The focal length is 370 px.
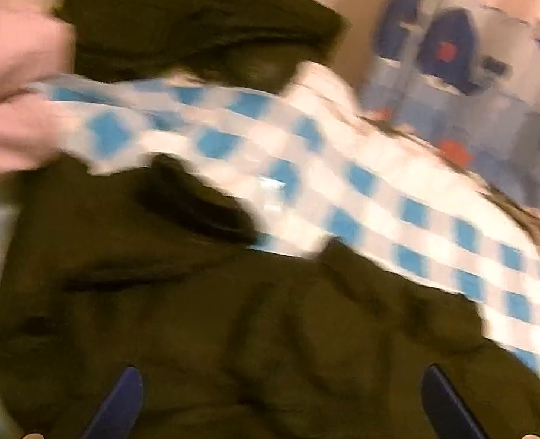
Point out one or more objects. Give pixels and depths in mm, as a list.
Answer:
- bed (431, 210): 572 mm
- crumpled dark garment (282, 353): 232 mm
- checkered sheet (341, 164): 557 mm

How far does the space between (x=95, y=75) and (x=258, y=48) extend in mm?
270

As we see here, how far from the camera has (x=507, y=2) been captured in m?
0.644

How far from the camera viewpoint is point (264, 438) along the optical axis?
17.5cm

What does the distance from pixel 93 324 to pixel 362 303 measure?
226 millimetres

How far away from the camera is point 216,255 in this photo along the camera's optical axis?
11.17 inches

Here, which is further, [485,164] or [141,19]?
[485,164]

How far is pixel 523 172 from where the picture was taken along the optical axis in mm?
782

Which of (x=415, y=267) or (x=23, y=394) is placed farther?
(x=415, y=267)

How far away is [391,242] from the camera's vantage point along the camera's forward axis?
504 mm

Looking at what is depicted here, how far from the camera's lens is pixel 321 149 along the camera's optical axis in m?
0.546

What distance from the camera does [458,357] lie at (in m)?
0.315

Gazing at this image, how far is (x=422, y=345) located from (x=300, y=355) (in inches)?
5.88

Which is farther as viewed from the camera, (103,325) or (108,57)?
(108,57)

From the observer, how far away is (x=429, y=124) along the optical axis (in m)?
0.847

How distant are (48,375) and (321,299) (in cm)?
21.2

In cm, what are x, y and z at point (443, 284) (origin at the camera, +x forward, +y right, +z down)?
(46.7, 24.1, 8.5)

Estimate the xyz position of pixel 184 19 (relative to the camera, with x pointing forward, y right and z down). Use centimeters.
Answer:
(52.2, -13.7, -32.5)
